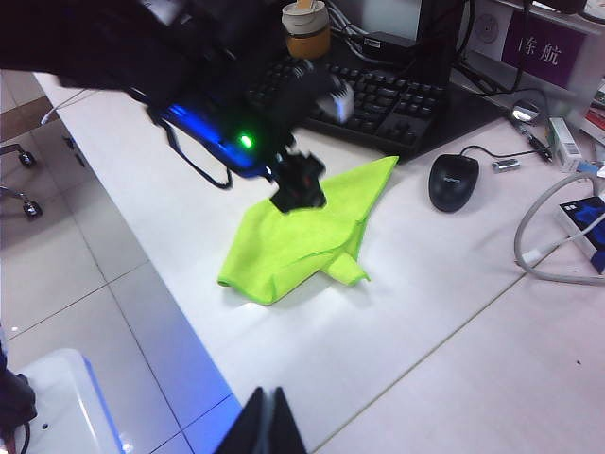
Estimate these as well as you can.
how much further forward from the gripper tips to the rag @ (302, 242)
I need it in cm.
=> 39.1
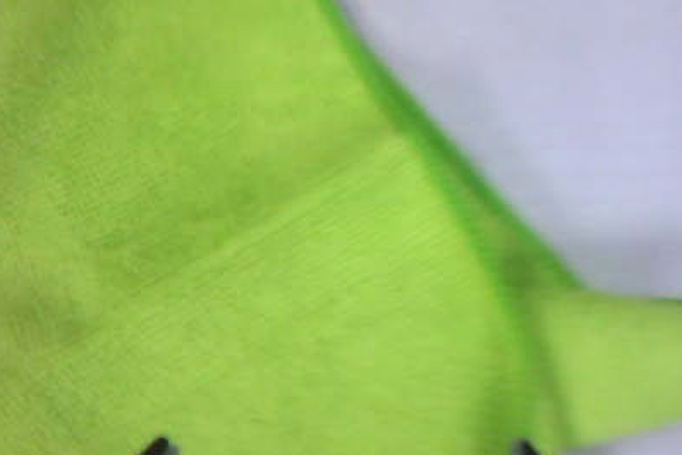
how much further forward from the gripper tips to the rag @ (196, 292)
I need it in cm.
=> 7.5
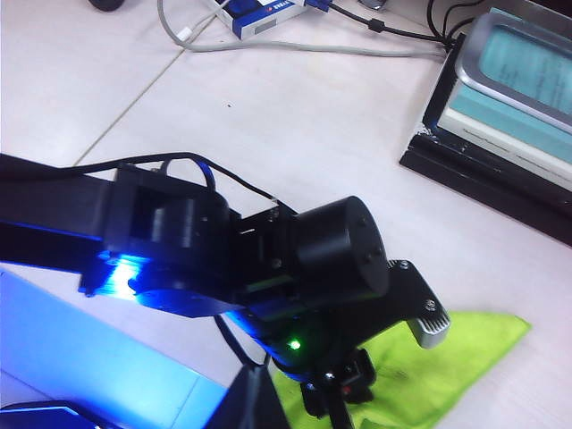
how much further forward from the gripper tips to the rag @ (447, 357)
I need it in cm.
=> 20.5
